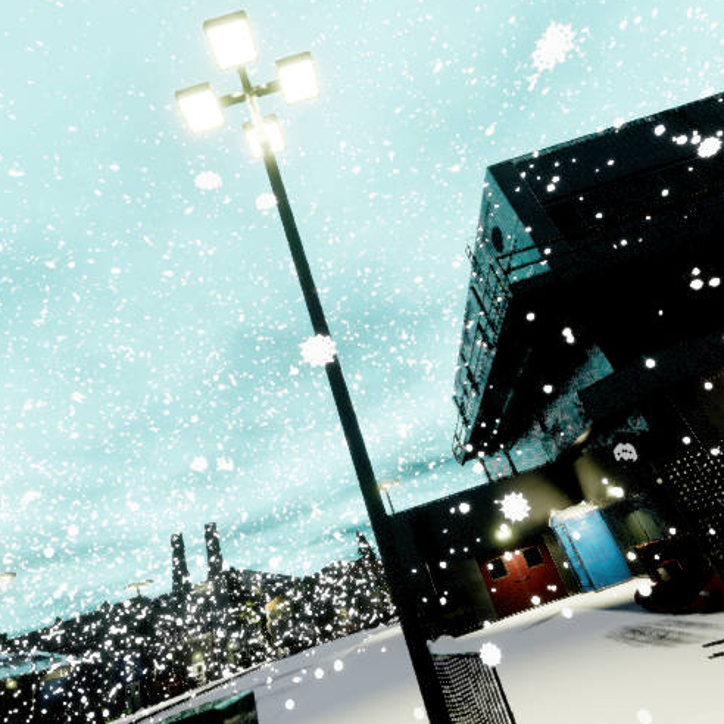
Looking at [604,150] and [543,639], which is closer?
[543,639]

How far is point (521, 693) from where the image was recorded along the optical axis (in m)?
7.30

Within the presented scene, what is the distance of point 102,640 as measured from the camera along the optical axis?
1932 inches

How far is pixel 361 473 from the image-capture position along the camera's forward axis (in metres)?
5.03

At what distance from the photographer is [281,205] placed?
22.6ft

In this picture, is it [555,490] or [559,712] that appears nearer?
[559,712]

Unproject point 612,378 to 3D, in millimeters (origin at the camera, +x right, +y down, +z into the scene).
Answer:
(7258, 491, 13709)

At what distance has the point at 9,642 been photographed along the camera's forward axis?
5020 centimetres

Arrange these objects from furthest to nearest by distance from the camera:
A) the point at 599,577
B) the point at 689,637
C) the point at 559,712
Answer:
the point at 599,577, the point at 689,637, the point at 559,712

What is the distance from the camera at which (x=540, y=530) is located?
20.1 metres

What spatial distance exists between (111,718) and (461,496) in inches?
1793

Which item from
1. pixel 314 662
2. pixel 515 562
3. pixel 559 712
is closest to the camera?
pixel 559 712

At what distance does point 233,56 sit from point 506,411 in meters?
18.7

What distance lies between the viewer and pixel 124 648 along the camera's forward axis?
5142 centimetres

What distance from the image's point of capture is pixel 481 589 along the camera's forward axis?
19.4 m

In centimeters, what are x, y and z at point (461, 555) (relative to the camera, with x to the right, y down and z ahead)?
(419, 818, 2001)

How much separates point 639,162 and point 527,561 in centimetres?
1640

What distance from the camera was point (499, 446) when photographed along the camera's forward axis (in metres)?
28.6

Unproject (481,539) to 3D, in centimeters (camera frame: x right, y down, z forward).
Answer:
(511, 756, 2020)

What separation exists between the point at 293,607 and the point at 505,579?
64.8 meters

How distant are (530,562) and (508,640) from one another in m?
7.46

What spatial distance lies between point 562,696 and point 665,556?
9.36 m

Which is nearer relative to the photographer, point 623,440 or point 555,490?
point 623,440
